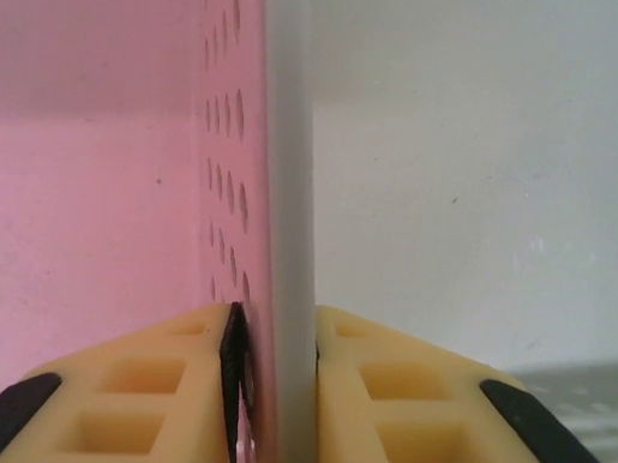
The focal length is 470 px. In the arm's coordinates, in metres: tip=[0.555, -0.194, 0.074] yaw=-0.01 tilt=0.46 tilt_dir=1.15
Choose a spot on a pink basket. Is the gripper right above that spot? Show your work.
Pink basket: pixel (66, 137)
Going straight down, the gripper lands at: (271, 330)
Error right in the image ≈ -0.049 m
Error up in the image ≈ 0.040 m
Image right, in the arm's axes = (cos(yaw), sin(yaw)) = (cos(-0.01), sin(-0.01)) = (1.000, -0.010)
Image up, in the arm's axes = (-sin(yaw), cos(yaw)) = (0.010, 1.000)
Move = error right × image right + error up × image up = -0.049 × (1.000, -0.010) + 0.040 × (0.010, 1.000) = (-0.049, 0.040) m
Goal = tip + move = (0.555, -0.194) + (-0.049, 0.040) = (0.506, -0.154) m
Distance to move = √((-0.049)² + 0.040²) = 0.063 m
Lined up (within 0.02 m)? 0.063 ≥ 0.02, so no
